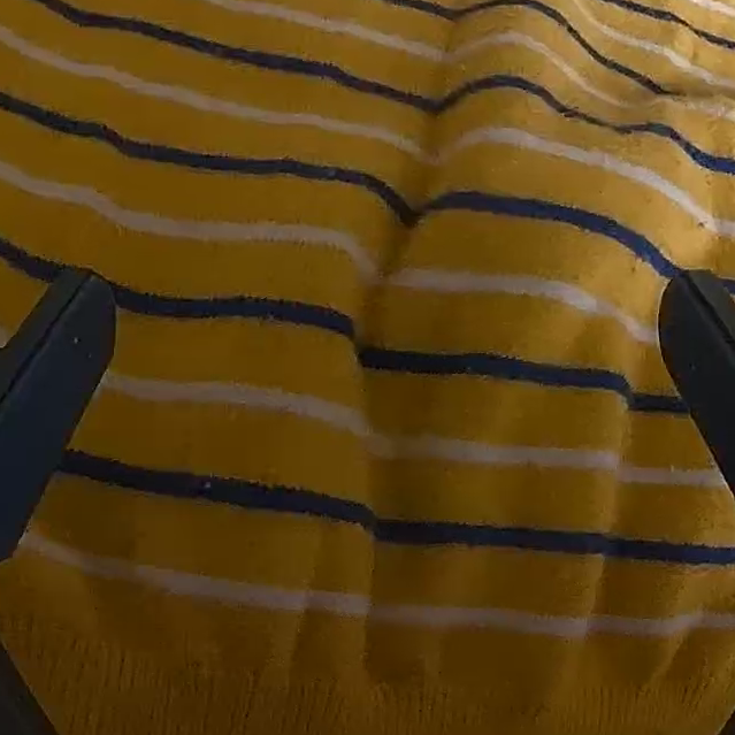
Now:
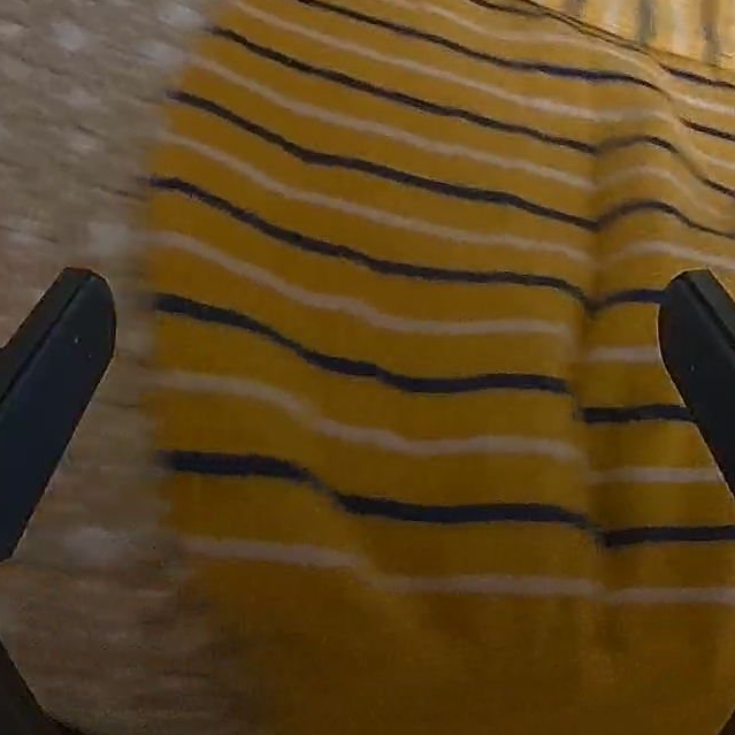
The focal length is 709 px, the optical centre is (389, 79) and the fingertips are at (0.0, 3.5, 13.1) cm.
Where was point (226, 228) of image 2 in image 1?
out of view
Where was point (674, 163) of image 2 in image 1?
[555, 34]
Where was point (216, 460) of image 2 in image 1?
out of view
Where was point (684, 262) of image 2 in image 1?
[549, 164]
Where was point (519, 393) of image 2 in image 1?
[275, 326]
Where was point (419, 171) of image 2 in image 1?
[213, 35]
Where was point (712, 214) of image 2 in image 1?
[602, 100]
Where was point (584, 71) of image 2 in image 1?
out of view
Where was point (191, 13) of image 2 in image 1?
out of view
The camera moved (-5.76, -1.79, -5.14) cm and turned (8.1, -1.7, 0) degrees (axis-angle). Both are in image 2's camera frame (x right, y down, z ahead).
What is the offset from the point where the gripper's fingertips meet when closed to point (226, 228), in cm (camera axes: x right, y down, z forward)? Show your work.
Match in image 1: out of view, so can't triangulate
Depth ≈ 21.2 cm
Right of the camera ≈ -5.0 cm
Down from the camera ≈ 4.6 cm
Offset = (right, down, depth) − fingertips = (-5.0, 4.6, 21.2) − (0.0, 3.5, 13.1) = (-5.0, 1.1, 8.1) cm
Between the fingers? no
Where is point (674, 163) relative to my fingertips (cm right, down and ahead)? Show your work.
Match in image 1: (555, 34)
Lens distortion: too large to triangulate
Depth ≈ 27.4 cm
Right of the camera ≈ 11.8 cm
Down from the camera ≈ 3.5 cm
Offset = (right, down, depth) − fingertips = (11.8, 3.5, 27.4) − (0.0, 3.5, 13.1) = (11.8, 0.0, 14.3) cm
Between the fingers? no
